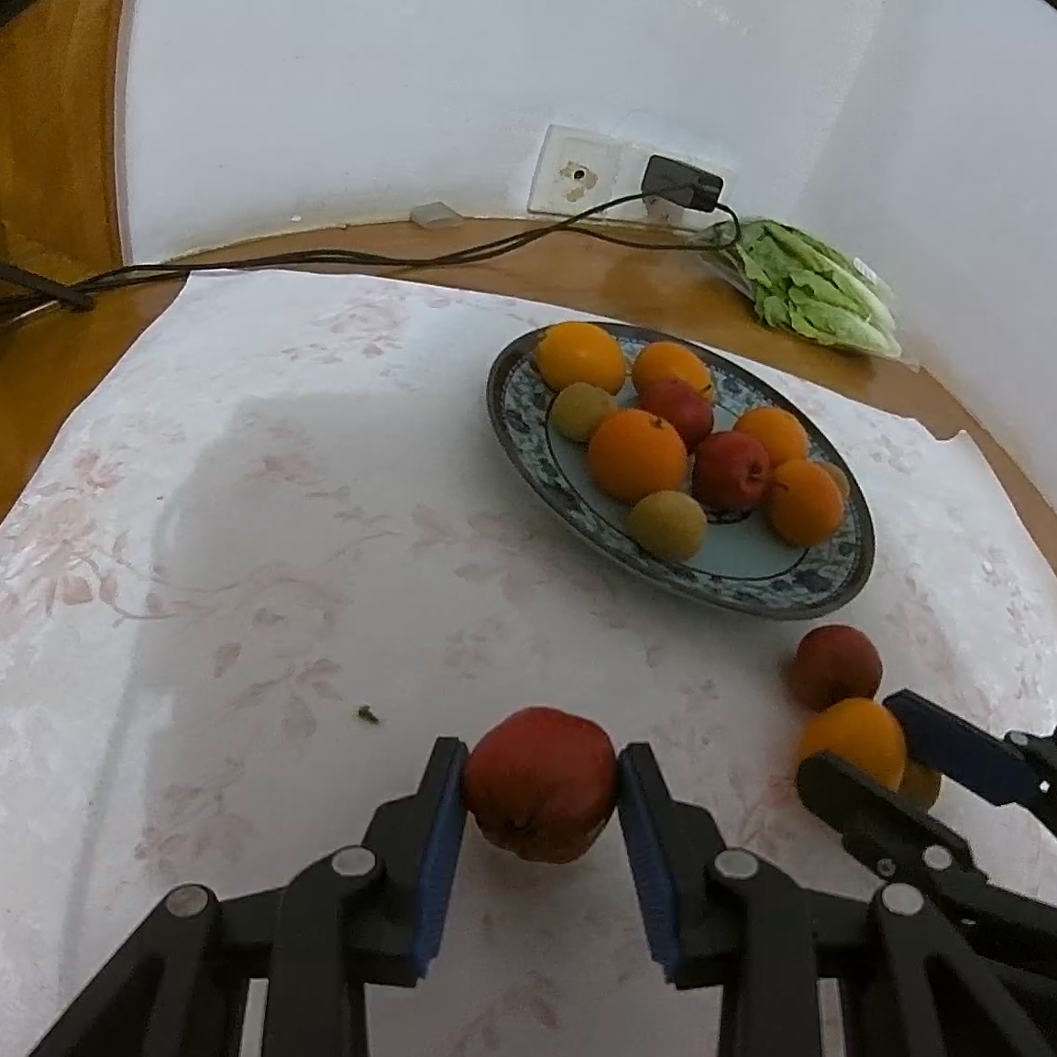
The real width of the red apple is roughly 1.2 inches.
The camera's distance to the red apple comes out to 4.0 inches.
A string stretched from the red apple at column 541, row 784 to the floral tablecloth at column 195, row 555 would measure 4.8 inches.
